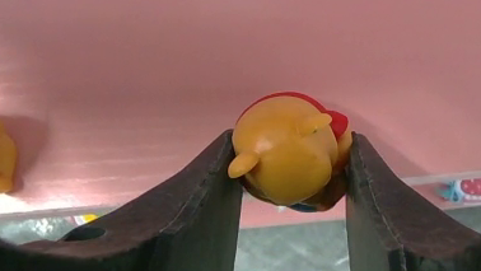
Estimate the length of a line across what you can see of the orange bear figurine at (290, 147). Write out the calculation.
Real size ≈ 2.7 cm
Endpoints: (283, 205), (298, 92)
Size in pixels = √((298 − 283)² + (205 − 92)²) = 114 px
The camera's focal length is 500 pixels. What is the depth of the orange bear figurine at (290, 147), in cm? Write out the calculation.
Distance from the camera = focal length × real size ÷ size in pixels = 500 × 2.7 ÷ 114 = 11.8 cm
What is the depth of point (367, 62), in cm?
17.1
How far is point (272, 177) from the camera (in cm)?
11.3
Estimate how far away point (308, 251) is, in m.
0.334
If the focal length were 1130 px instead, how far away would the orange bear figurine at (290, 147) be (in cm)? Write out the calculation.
Distance from the camera = focal length × real size ÷ size in pixels = 1130 × 2.7 ÷ 114 = 26.8 cm
